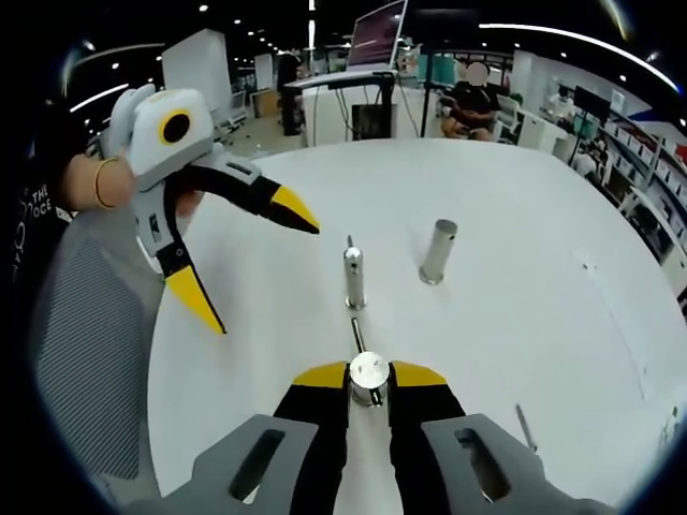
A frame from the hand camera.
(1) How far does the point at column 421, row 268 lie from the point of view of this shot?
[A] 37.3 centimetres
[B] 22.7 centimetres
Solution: B
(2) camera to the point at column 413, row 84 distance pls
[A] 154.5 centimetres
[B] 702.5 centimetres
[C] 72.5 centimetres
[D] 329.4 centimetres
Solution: A
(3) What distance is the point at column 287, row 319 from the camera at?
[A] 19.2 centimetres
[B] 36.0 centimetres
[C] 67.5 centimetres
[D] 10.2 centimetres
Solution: A
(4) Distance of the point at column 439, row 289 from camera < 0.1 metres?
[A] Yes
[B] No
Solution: B
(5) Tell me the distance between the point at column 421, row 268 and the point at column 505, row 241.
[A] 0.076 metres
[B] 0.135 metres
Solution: B
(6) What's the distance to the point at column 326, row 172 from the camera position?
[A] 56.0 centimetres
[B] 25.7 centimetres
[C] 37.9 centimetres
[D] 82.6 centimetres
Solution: C
